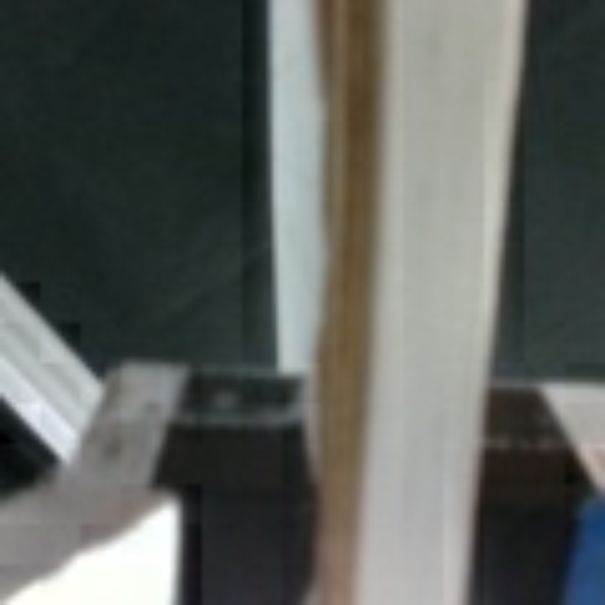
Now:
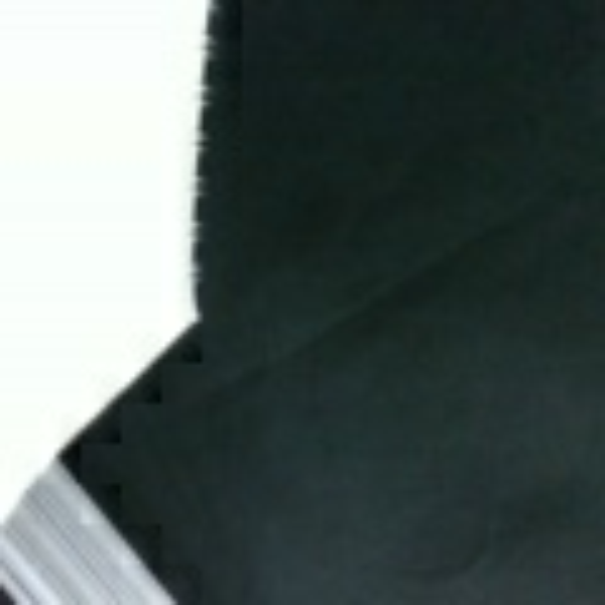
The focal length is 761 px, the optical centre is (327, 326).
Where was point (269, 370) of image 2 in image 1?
[216, 294]
